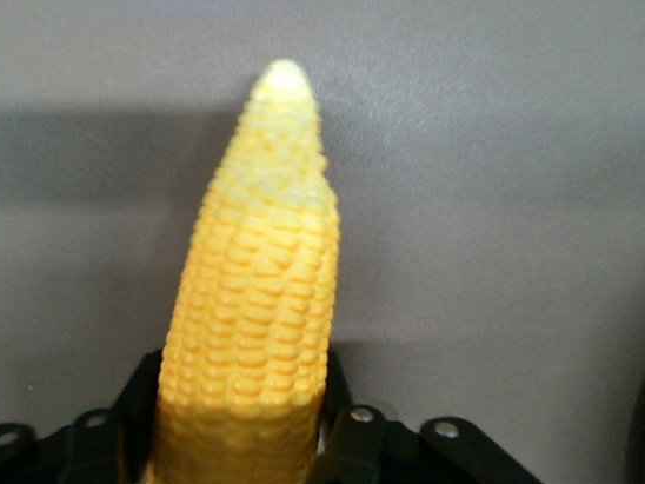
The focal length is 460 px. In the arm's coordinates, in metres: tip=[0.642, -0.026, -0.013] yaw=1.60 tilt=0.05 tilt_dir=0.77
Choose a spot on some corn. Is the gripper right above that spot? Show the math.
Corn: pixel (243, 368)
Where the gripper would land: (241, 373)
Gap right in the image ≈ 0.002 m
Gap up in the image ≈ 0.028 m
Image right, in the arm's axes = (cos(yaw), sin(yaw)) = (cos(1.60), sin(1.60)) = (-0.029, 1.000)
Image up, in the arm's axes = (-sin(yaw), cos(yaw)) = (-1.000, -0.029)
Move = gap right · image right + gap up · image up = 0.002 · (-0.029, 1.000) + 0.028 · (-1.000, -0.029) = (-0.028, 0.001) m
New position = tip + move = (0.642, -0.026) + (-0.028, 0.001) = (0.614, -0.025) m
Distance to move = √((-0.028)² + 0.001²) = 0.028 m
Lined up (within 0.02 m)? 0.028 ≥ 0.02, so no
